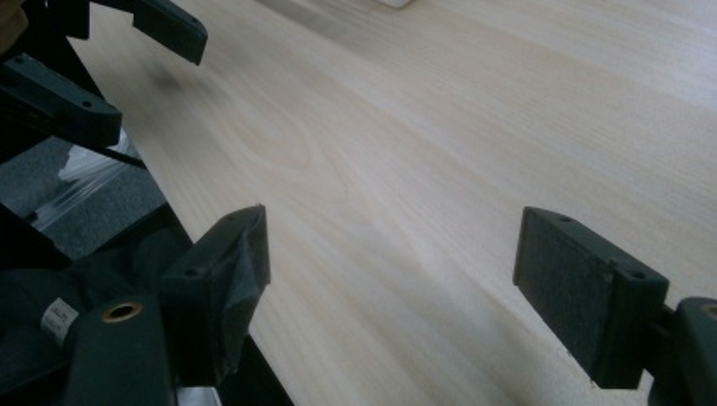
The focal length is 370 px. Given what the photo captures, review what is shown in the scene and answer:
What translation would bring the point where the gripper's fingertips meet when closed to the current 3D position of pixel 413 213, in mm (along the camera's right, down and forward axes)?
(14, -2, 38)

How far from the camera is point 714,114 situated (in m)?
0.143

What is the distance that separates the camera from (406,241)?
0.476 feet

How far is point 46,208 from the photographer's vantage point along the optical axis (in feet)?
4.198

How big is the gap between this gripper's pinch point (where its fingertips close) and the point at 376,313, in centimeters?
3.9

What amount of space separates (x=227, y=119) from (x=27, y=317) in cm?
21.8

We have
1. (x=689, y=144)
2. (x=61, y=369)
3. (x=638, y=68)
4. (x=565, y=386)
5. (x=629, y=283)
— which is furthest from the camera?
(x=61, y=369)

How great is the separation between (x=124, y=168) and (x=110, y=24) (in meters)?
1.149

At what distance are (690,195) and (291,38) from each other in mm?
222

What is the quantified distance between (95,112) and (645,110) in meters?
0.226

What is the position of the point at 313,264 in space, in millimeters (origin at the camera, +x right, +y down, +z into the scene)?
(-18, 25, 149)

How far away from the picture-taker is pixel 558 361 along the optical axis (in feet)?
0.367

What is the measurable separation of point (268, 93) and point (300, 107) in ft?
0.088

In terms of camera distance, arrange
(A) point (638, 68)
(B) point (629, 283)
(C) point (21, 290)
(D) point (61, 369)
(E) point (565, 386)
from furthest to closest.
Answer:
1. (C) point (21, 290)
2. (D) point (61, 369)
3. (A) point (638, 68)
4. (E) point (565, 386)
5. (B) point (629, 283)

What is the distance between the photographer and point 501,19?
20.1cm

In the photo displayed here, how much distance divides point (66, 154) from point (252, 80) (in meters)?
1.599

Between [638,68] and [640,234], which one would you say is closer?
[640,234]

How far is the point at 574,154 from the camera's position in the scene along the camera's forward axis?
0.483 ft

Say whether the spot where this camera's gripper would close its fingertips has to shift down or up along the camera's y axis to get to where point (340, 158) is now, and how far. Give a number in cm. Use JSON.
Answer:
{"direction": "up", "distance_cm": 2.8}

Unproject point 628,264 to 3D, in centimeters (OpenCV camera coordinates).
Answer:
(5.0, 1.1, 6.7)

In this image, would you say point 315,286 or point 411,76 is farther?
point 411,76

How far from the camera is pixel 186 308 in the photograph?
63mm

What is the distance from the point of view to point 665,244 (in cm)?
12.2

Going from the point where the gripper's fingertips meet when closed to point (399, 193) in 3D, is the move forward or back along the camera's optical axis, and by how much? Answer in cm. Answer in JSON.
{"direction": "forward", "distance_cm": 4.5}

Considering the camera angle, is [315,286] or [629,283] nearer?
[629,283]

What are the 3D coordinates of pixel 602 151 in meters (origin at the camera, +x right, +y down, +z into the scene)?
(0.098, -0.020, 0.145)

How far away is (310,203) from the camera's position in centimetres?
16.6
